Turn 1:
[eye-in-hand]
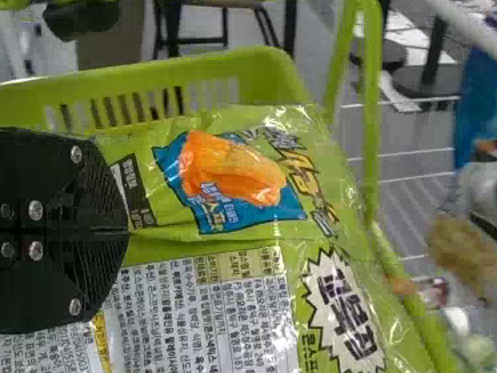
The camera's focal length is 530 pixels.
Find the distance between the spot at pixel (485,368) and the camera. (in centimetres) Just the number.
67.8
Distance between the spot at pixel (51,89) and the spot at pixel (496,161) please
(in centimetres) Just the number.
40.1
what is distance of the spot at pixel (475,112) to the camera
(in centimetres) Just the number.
49.4
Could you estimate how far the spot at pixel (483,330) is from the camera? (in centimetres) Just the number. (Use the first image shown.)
73.9
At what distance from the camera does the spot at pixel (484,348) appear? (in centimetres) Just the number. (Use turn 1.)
69.6
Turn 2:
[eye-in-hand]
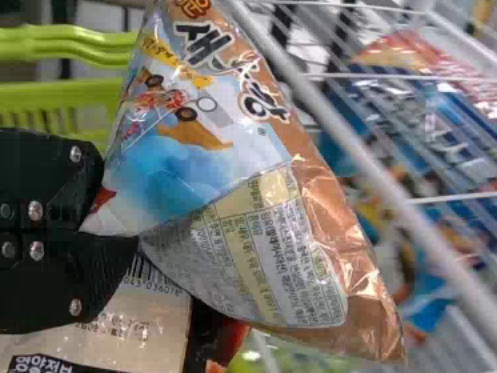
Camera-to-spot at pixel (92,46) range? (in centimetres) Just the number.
31.9
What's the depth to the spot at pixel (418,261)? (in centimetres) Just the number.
47.0
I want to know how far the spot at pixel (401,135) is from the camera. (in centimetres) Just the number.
50.7
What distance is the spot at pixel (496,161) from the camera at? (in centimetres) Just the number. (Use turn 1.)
46.6
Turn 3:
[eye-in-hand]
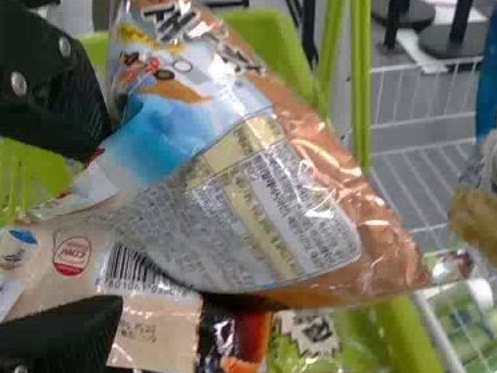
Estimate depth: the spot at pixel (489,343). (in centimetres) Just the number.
65.4
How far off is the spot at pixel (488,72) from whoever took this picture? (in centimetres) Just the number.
47.9
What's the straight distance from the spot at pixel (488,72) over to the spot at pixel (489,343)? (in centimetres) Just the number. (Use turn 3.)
37.3
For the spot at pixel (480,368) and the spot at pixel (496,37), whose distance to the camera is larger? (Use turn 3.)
spot at pixel (480,368)
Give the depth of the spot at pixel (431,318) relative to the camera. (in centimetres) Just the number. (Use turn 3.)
43.9
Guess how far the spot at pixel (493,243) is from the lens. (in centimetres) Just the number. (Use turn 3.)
46.4
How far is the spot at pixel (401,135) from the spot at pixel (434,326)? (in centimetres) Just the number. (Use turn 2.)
19.6
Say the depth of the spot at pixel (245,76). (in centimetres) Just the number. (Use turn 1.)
50.1
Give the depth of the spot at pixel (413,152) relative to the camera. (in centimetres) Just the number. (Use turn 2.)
49.7
